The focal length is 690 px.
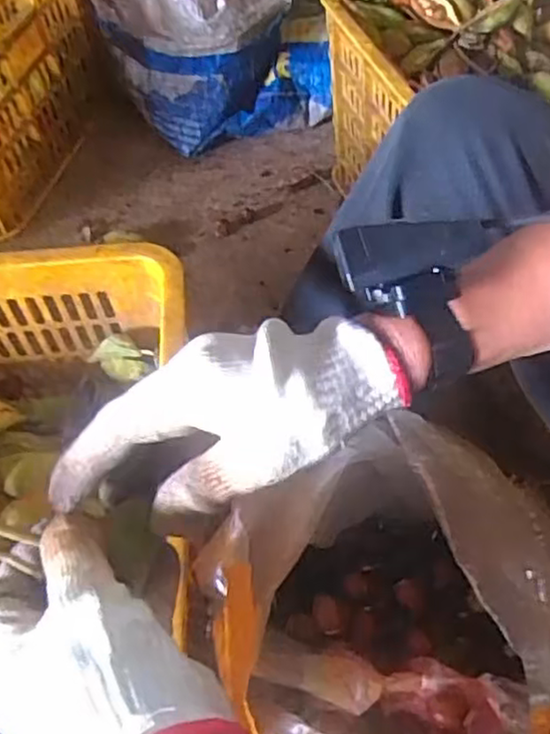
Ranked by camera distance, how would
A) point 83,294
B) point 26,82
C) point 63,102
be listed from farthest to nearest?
point 63,102, point 26,82, point 83,294

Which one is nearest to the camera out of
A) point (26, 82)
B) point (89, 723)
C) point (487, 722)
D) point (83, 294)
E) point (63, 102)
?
point (89, 723)

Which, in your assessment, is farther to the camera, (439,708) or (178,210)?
(178,210)

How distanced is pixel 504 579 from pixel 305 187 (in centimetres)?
72.3

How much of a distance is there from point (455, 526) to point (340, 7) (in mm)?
651

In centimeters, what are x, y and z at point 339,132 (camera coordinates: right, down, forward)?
(9.8, -36.0, 102.1)

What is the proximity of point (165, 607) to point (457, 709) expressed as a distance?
0.30 meters

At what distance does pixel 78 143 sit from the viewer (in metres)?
1.21

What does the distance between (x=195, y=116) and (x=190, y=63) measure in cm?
9.5

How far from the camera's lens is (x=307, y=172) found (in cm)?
111.7

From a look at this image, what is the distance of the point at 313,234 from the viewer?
105.6cm

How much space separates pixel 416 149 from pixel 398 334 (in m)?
0.21

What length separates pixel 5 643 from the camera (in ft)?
0.99

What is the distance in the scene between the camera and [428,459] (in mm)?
583

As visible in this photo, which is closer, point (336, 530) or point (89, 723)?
point (89, 723)

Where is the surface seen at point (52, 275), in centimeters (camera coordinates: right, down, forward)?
(-19.0, -8.1, 60.8)

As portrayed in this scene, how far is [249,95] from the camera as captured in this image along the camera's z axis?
1.16m

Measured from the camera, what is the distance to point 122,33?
1144 millimetres

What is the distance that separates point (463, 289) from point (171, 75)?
936 millimetres

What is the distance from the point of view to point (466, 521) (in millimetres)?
580

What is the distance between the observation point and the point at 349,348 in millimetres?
328

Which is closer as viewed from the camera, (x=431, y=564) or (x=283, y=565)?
(x=283, y=565)

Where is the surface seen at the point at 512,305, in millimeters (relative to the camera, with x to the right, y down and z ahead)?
(120, -31, 339)
